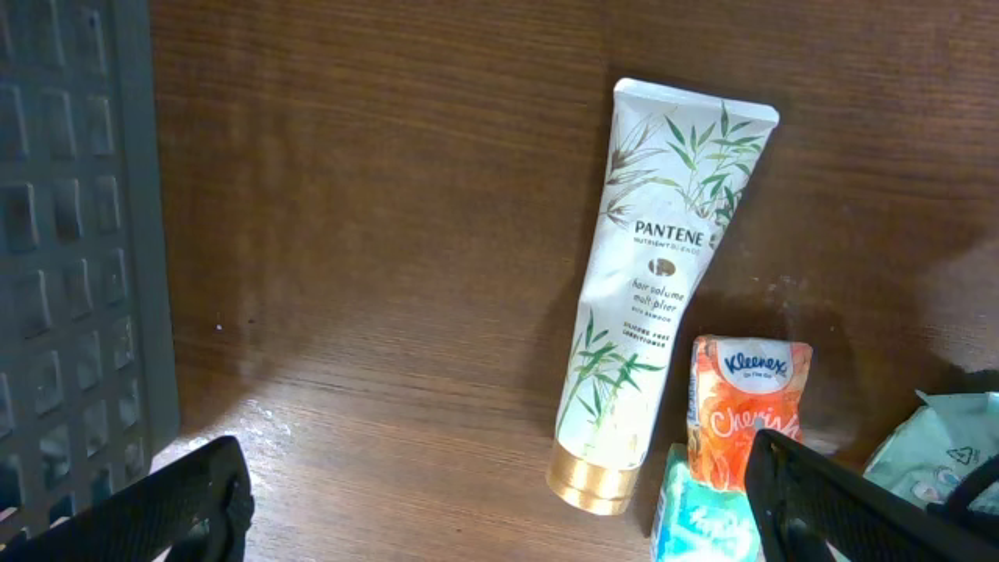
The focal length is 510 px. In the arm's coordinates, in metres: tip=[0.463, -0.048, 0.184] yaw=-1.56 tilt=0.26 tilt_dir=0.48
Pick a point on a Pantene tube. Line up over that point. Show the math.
Pantene tube: pixel (689, 138)
Spot straight below the gripper: (541, 268)
Gap right in the picture ≈ 0.067 m
Gap up in the picture ≈ 0.068 m
Picture right, in the arm's axes = (cos(yaw), sin(yaw)) = (cos(-1.56), sin(-1.56)) = (0.011, -1.000)
Picture up, in the arm's axes = (-sin(yaw), cos(yaw)) = (1.000, 0.011)
Move = gap right · picture right + gap up · picture up = 0.067 · (0.011, -1.000) + 0.068 · (1.000, 0.011) = (0.069, -0.066) m
Goal = tip + move = (0.463, -0.048) + (0.069, -0.066) = (0.532, -0.114) m
Length of the move = √(0.069² + (-0.066)²) = 0.095 m
Already lined up (within 0.02 m)? 0.095 ≥ 0.02, so no
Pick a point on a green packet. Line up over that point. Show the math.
Green packet: pixel (706, 525)
Spot straight below the gripper: (541, 268)
Gap right in the picture ≈ 0.095 m
Gap up in the picture ≈ -0.134 m
Picture right, in the arm's axes = (cos(yaw), sin(yaw)) = (cos(-1.56), sin(-1.56)) = (0.011, -1.000)
Picture up, in the arm's axes = (-sin(yaw), cos(yaw)) = (1.000, 0.011)
Move = gap right · picture right + gap up · picture up = 0.095 · (0.011, -1.000) + (-0.134) · (1.000, 0.011) = (-0.133, -0.096) m
Goal = tip + move = (0.463, -0.048) + (-0.133, -0.096) = (0.330, -0.144) m
Length of the move = √((-0.133)² + (-0.096)²) = 0.164 m
Already lined up (within 0.02 m)? 0.164 ≥ 0.02, so no
